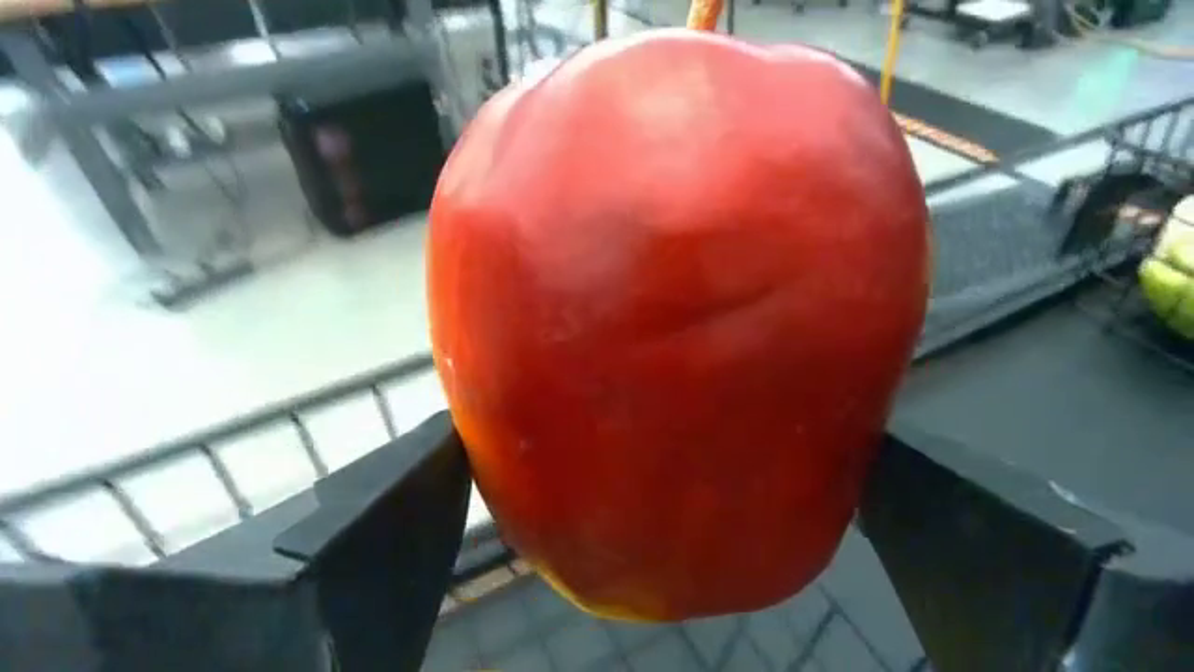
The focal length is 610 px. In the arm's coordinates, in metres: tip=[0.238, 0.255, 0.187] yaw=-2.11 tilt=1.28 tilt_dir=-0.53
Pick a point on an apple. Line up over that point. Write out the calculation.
Apple: pixel (681, 318)
Where the gripper would land: (657, 447)
Error right in the picture ≈ -0.001 m
Error up in the picture ≈ -0.022 m, after correcting for the viewing angle (in raw pixels, the point is above the landing spot)
Picture right, in the arm's axes = (cos(yaw), sin(yaw)) = (cos(-2.11), sin(-2.11)) = (-0.513, -0.858)
Picture up, in the arm's axes = (-sin(yaw), cos(yaw)) = (0.858, -0.513)
Move = error right × picture right + error up × picture up = -0.001 × (-0.513, -0.858) + (-0.022) × (0.858, -0.513) = (-0.018, 0.012) m
New position = tip + move = (0.238, 0.255) + (-0.018, 0.012) = (0.220, 0.267) m
Distance to move = √((-0.018)² + 0.012²) = 0.022 m
Lined up to begin with (within 0.02 m)? 0.022 ≥ 0.02, so no
